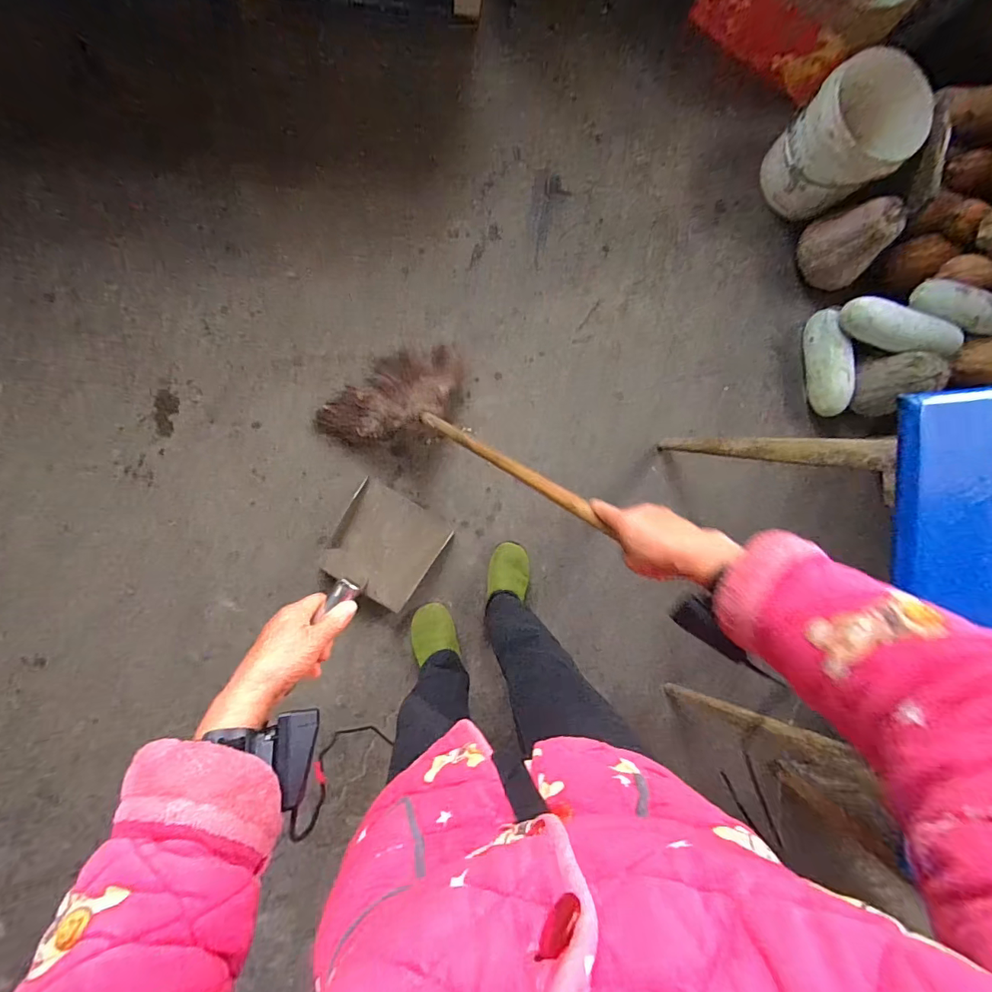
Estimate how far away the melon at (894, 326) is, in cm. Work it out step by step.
Endpoints: (840, 309), (959, 351)
True span ≈ 34.5 cm
Span in pixels = sqrt((959 - 840)^2 + (351 - 309)^2) = 126 px
Focal length ≈ 470 px
Distance from the camera = focal length * true span / span in pixels = 470 * 34.5 / 126 = 128.7 cm
